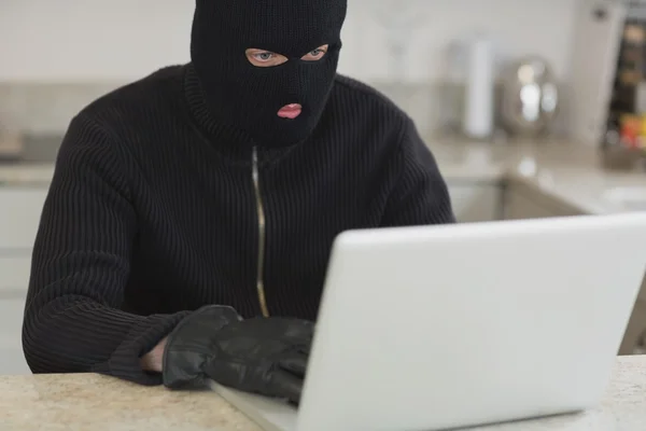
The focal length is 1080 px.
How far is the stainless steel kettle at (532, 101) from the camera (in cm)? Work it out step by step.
Edges: (528, 57), (528, 135)
Physical size ~ 22.7 cm
Apparent size = 135 - 57 = 78 px
Distance from the camera = focal length * physical size / apparent size = 1080 * 22.7 / 78 = 314.3 cm
